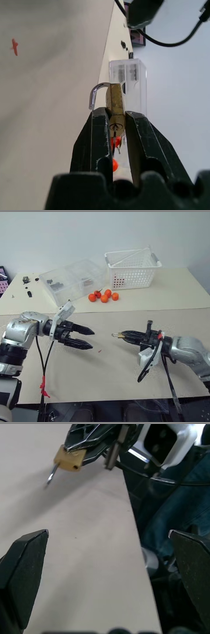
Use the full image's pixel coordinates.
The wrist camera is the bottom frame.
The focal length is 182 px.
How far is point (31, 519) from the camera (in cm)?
21.6
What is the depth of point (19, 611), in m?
0.07
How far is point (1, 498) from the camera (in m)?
0.21
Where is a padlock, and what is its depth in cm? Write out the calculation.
Pixel: (70, 458)
Endpoints: (56, 454), (82, 461)
Size in pixels = sqrt((82 - 56)^2 + (461 - 454)^2) = 27 px
Real size ≈ 2.2 cm
Depth = focal length * real size / size in pixels = 182 * 2.2 / 27 = 14.8 cm
